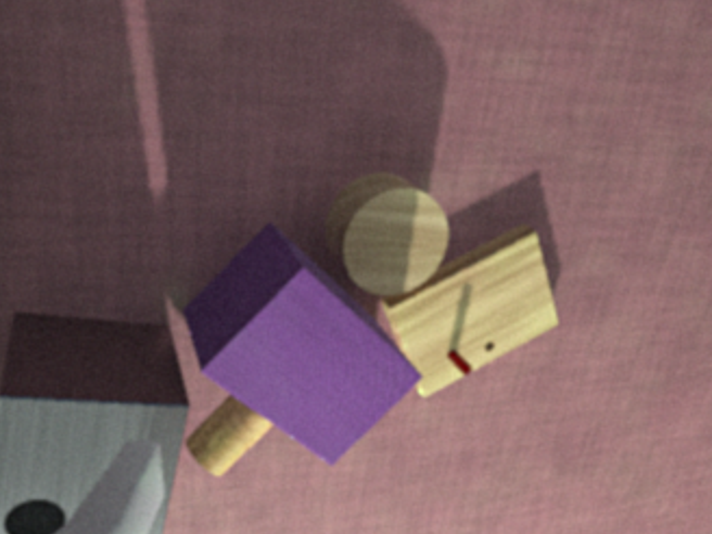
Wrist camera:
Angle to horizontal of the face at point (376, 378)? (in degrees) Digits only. 0
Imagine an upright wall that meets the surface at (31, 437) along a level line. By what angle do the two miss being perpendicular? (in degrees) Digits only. 0
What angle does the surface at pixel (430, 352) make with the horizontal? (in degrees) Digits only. 0
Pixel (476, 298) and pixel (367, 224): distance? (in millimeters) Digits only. 82
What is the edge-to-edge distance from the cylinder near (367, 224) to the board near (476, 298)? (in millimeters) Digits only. 13
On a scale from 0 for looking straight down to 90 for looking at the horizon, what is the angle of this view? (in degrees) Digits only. 30
